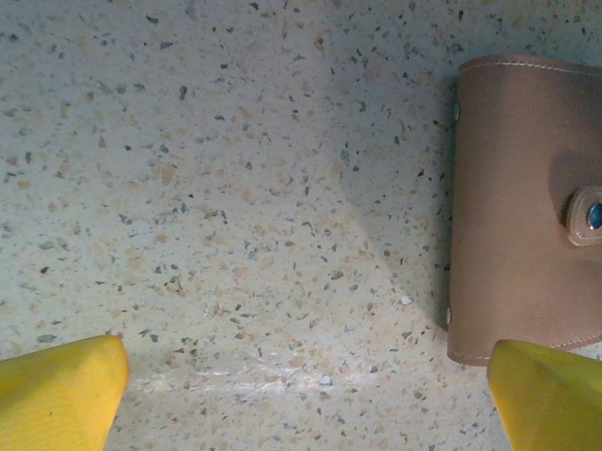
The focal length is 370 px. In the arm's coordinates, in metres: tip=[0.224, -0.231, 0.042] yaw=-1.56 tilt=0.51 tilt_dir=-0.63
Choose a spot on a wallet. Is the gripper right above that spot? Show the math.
Wallet: pixel (525, 276)
Going straight down, the gripper lands at: (276, 320)
Error right in the image: about 0.084 m
Error up in the image: about 0.013 m
Image right, in the arm's axes = (cos(yaw), sin(yaw)) = (cos(-1.56), sin(-1.56)) = (0.011, -1.000)
Image up, in the arm's axes = (-sin(yaw), cos(yaw)) = (1.000, 0.011)
Move = error right * image right + error up * image up = 0.084 * (0.011, -1.000) + 0.013 * (1.000, 0.011) = (0.014, -0.084) m
Target = tip + move = (0.224, -0.231) + (0.014, -0.084) = (0.238, -0.315) m
Distance to move = sqrt(0.014^2 + (-0.084)^2) = 0.085 m
Lined up (within 0.02 m)? 0.085 >= 0.02, so no
